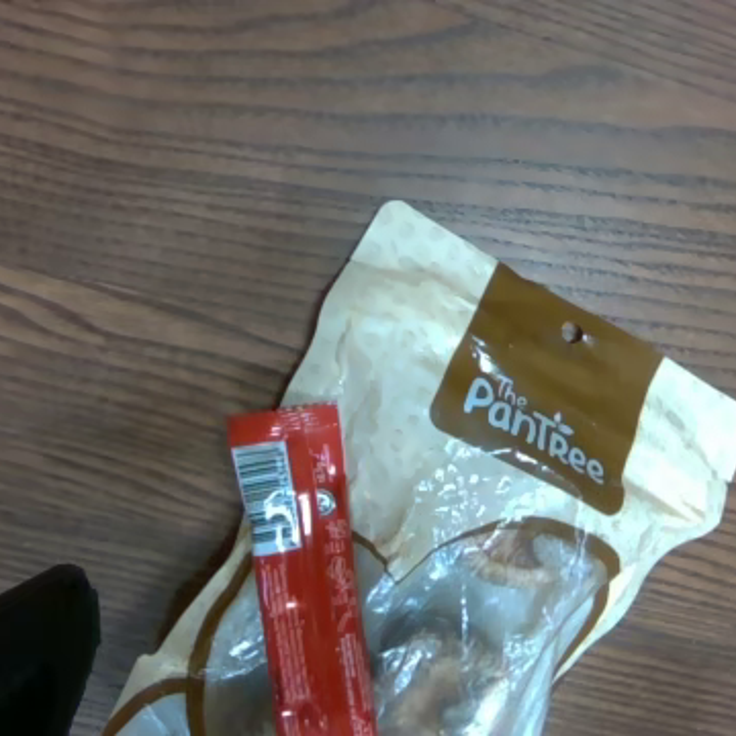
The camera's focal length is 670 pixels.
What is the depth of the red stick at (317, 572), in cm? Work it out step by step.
Real size ~ 2.8 cm
Edge pixels: (256, 579), (353, 568)
Size in pixels = sqrt((353 - 256)**2 + (579 - 568)**2) = 98 px
Depth = focal length * real size / size in pixels = 670 * 2.8 / 98 = 19.1 cm
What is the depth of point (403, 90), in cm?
22.3
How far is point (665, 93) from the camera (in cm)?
23.6
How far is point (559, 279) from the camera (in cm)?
23.3
